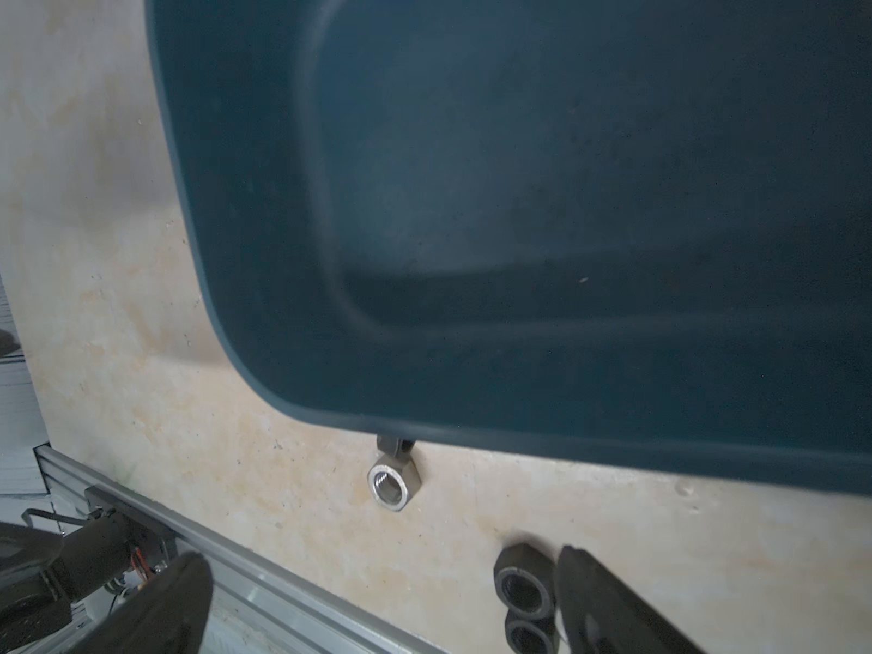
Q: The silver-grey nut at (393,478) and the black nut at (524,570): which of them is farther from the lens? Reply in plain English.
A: Of the pair the silver-grey nut at (393,478) and the black nut at (524,570), the one farther out is the silver-grey nut.
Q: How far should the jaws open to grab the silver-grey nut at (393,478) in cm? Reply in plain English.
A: In reality, the silver-grey nut at (393,478) is 2.4 cm wide.
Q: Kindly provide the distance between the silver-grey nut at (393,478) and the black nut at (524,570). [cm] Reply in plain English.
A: The distance separating the silver-grey nut at (393,478) and the black nut at (524,570) is roughly 7.1 cm.
